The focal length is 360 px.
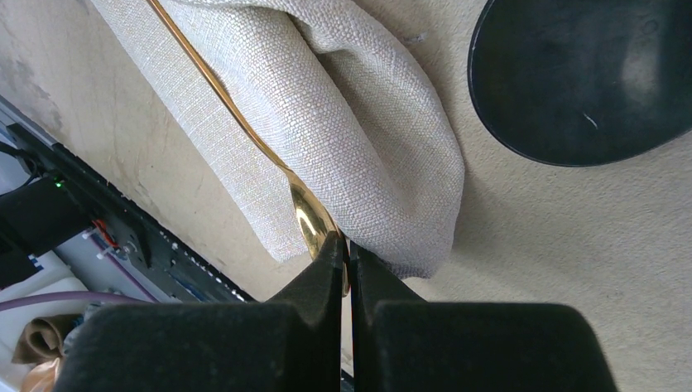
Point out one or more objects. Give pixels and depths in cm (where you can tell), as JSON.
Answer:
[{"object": "spoon", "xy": [310, 213], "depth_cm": 15.1}, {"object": "napkin", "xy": [370, 137]}]

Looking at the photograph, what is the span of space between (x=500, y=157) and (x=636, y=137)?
1.40 inches

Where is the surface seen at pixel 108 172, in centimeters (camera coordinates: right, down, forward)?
(-20.7, -2.0, 31.4)

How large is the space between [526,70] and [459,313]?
0.206ft

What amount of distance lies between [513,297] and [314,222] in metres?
0.083

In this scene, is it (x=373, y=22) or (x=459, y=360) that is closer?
(x=459, y=360)

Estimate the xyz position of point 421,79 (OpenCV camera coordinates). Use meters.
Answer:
(0.022, -0.034, 0.104)

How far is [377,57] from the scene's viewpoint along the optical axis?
0.103m

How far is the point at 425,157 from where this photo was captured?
0.117 m

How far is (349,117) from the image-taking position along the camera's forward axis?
110 millimetres

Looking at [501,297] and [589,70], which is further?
[501,297]

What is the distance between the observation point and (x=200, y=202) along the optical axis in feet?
0.793

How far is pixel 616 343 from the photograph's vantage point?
0.394 ft

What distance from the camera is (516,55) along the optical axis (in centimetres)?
7.4

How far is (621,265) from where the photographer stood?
10.5 cm

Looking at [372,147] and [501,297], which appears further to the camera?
[501,297]

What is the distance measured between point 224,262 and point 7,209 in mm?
212

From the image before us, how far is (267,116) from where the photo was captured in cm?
11.3
